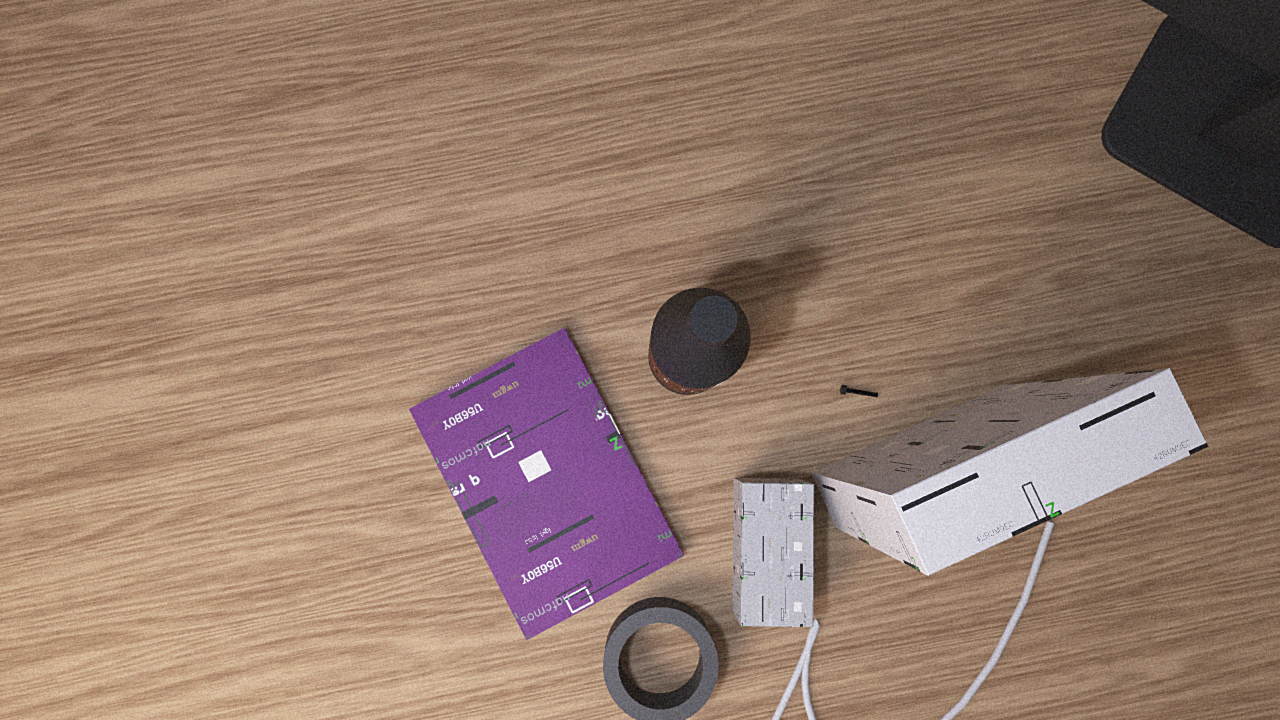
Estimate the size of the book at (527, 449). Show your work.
Physical span ≈ 24.1 cm
Edges: (486, 369), (605, 597)
Span in the image = √((605 − 486)² + (597 − 369)²) = 257 px
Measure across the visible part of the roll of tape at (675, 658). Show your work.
Physical span ≈ 10.2 cm
Edges: (603, 658), (717, 658)
Span in the image = 717 − 603 = 114 px
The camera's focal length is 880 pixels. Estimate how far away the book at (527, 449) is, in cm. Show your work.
Depth = focal length × physical span / span in the image = 880 × 24.1 / 257 = 82.5 cm
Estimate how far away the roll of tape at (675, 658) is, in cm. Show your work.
Depth = focal length × physical span / span in the image = 880 × 10.2 / 114 = 78.7 cm
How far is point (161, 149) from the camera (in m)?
0.870
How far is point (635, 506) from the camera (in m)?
0.828
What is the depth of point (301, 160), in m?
0.869
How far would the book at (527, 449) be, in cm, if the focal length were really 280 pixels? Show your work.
Depth = focal length × physical span / span in the image = 280 × 24.1 / 257 = 26.3 cm
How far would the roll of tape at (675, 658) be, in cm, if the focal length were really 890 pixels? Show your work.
Depth = focal length × physical span / span in the image = 890 × 10.2 / 114 = 79.6 cm
